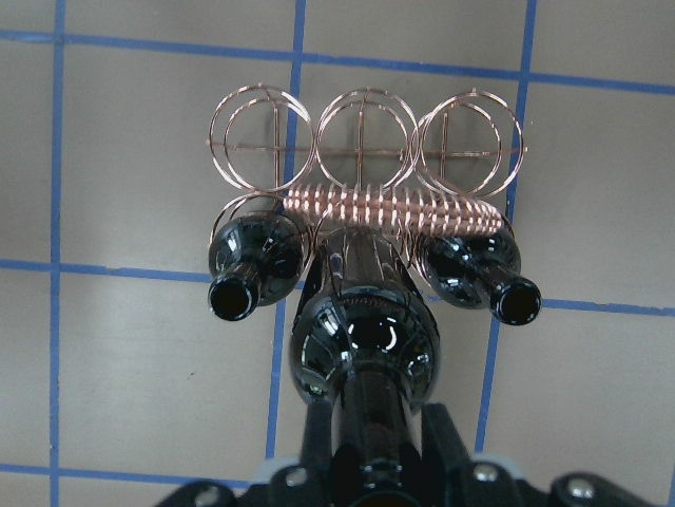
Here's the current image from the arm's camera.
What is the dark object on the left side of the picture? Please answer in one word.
Bottle
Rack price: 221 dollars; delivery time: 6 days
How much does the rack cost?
221 dollars
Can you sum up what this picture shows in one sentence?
A gripper at the bottom of the view is at a dark glass bottle, with a copper wire rack holding two more dark bottles on a tiled surface.
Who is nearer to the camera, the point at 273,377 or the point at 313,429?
The point at 313,429
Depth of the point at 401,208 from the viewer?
0.340 m
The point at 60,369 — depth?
0.537 m
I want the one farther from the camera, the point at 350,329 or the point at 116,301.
The point at 116,301
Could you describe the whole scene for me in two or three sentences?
Seen from above, a copper-coloured wire rack with round loops and a coiled section stands on pale tiles with blue grout lines. Dark, shiny bottles sit in it to the left and right, and another points up toward the camera in the middle. Black gripper parts with metal screws come in from the bottom edge.
